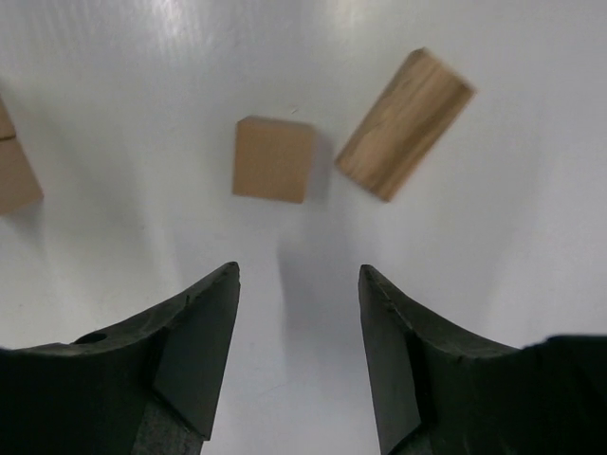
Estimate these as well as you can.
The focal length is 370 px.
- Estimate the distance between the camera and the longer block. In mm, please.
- Depth: 157 mm.
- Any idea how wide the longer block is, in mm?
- My estimate is 31 mm.
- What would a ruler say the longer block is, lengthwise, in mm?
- I'd guess 59 mm.
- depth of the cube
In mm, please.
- It's about 148 mm away.
